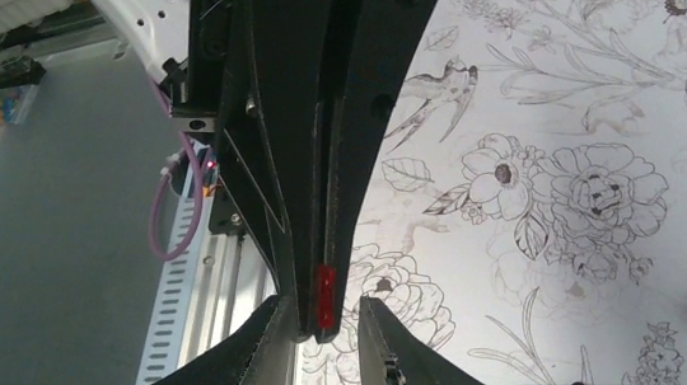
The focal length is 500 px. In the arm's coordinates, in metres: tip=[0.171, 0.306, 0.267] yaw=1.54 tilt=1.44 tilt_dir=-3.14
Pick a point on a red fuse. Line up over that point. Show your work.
Red fuse: at (323, 295)
Where the gripper would land: (331, 335)
Error right in the picture ≈ 0.000 m
Error up in the picture ≈ 0.010 m
Picture right, in the arm's axes = (cos(yaw), sin(yaw)) = (cos(1.54), sin(1.54)) = (0.031, 1.000)
Picture up, in the arm's axes = (-sin(yaw), cos(yaw)) = (-1.000, 0.031)
Move = error right × picture right + error up × picture up = 0.000 × (0.031, 1.000) + 0.010 × (-1.000, 0.031) = (-0.010, 0.000) m
New position = tip + move = (0.171, 0.306) + (-0.010, 0.000) = (0.161, 0.306) m
Distance to move = √((-0.010)² + 0.000²) = 0.010 m
Lined up before moving (within 0.02 m)? 0.010 < 0.02, so yes
